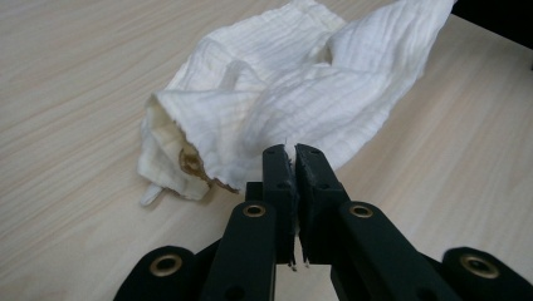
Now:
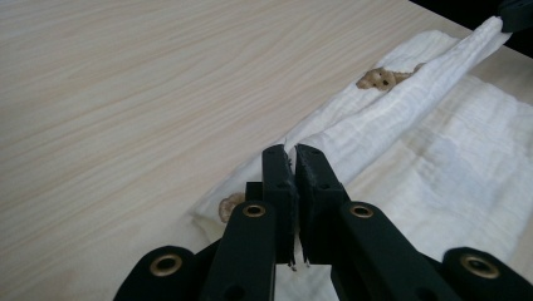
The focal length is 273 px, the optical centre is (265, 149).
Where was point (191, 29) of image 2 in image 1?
[142, 18]
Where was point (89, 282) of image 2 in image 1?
[47, 286]
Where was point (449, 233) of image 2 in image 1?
[397, 205]
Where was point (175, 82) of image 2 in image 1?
[126, 76]
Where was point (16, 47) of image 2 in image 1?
out of view
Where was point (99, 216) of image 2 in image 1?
[54, 220]
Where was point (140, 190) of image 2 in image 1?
[94, 190]
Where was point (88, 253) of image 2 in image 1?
[44, 258]
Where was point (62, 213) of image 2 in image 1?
[13, 221]
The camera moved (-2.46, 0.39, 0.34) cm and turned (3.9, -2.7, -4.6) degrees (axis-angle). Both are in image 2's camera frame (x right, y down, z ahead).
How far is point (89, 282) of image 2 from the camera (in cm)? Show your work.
Same point in image 1: (47, 286)
Lens distortion: small
With the camera's turn undone = (47, 286) rotated by (-3.9, 2.7, 4.6) degrees = (50, 287)
Shift in x = 50 - 89 = -39 px
Pixels from centre = 50 - 265 = -215 px
Depth = (focal length * move right - pixels from centre * move ahead) / shift = (273 * (-2.46) - (-215) * 0.34) / (-39) = (-671.58 - (-73.1)) / (-39) = -598.48 / (-39) = 15.3 cm
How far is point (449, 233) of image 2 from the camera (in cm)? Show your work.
Same point in image 1: (397, 205)
Lens distortion: small
With the camera's turn undone = (397, 205) rotated by (-3.9, 2.7, 4.6) degrees = (410, 238)
Shift in x = 410 - 449 = -39 px
Pixels from centre = 410 - 265 = 145 px
Depth = (focal length * move right - pixels from centre * move ahead) / shift = (273 * (-2.46) - 145 * 0.34) / (-39) = (-671.58 - 49.3) / (-39) = -720.88 / (-39) = 18.5 cm
